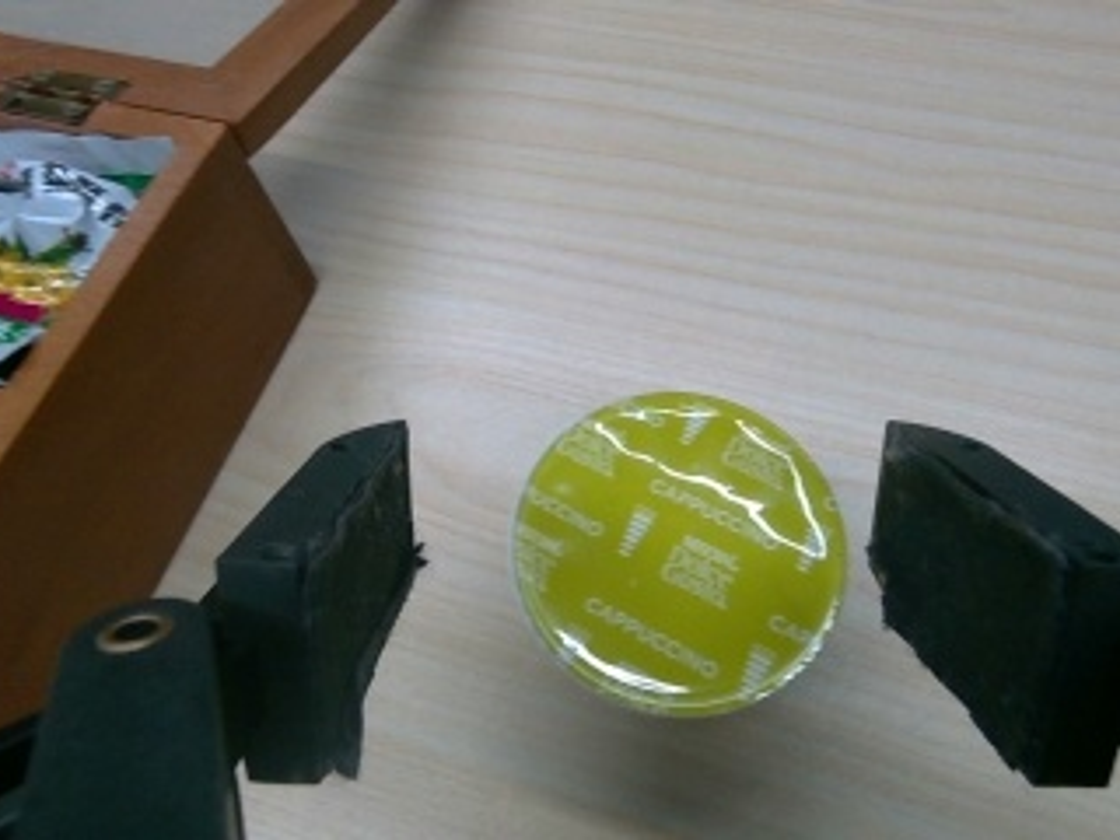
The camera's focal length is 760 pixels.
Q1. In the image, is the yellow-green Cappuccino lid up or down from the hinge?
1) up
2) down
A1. 2

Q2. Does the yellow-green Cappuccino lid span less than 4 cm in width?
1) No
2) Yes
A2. 1

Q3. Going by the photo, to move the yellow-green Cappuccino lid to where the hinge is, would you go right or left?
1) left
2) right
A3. 1

